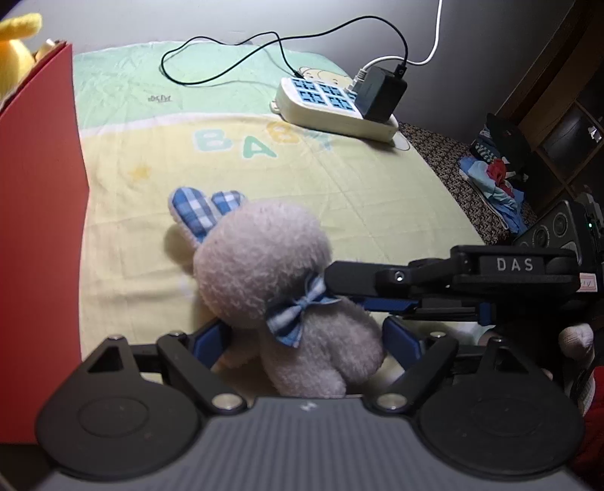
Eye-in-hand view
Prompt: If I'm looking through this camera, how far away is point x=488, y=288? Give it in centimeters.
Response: 10.5 cm

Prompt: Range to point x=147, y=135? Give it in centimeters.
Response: 23.1 cm

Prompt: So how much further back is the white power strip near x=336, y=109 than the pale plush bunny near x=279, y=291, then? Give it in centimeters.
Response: 20.3 cm

